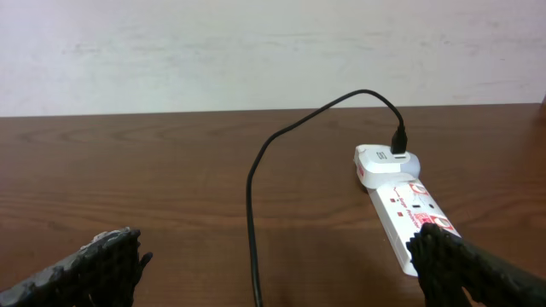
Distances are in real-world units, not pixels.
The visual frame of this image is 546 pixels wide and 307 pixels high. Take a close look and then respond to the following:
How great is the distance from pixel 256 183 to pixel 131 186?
0.182 meters

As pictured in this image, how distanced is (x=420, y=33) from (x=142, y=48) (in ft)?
1.792

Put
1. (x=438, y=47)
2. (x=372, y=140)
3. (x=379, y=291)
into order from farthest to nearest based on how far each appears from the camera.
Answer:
1. (x=438, y=47)
2. (x=372, y=140)
3. (x=379, y=291)

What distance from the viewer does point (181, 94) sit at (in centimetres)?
60.7

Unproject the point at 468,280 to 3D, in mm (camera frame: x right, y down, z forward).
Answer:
(49, 32, 68)

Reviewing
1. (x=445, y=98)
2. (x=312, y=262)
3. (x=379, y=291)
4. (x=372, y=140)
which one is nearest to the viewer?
(x=379, y=291)

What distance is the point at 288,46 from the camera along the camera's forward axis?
54.8cm

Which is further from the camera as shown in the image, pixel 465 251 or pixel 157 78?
pixel 157 78

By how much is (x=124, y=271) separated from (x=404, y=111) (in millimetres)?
615

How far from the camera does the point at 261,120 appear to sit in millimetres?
563

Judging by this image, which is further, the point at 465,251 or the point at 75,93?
the point at 75,93

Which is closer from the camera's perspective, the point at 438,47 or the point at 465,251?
the point at 465,251

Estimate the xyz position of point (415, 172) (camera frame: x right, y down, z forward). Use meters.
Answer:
(0.172, 0.025, 0.328)

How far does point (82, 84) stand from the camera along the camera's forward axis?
60.1 centimetres

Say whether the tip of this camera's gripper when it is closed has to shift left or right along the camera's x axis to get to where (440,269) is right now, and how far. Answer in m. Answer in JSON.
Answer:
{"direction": "right", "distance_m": 0.049}

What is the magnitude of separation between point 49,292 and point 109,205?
1.153 ft

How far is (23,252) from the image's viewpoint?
0.310 m

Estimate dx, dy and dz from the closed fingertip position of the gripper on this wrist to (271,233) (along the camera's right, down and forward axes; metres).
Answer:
(0.002, 0.057, 0.217)

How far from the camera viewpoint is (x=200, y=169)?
0.426m

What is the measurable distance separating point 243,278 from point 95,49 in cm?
55.3

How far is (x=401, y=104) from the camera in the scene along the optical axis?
0.602 metres

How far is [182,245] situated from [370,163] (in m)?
0.236

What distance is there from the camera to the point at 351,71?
56.8cm

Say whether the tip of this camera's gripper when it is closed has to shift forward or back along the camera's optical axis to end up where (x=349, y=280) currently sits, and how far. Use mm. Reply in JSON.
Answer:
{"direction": "forward", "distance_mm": 164}

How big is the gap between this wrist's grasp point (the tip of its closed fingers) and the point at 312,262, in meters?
0.203

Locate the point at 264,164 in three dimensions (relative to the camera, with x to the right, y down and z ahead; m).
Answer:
(-0.010, 0.019, 0.428)

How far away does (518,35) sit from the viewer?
52.0 cm
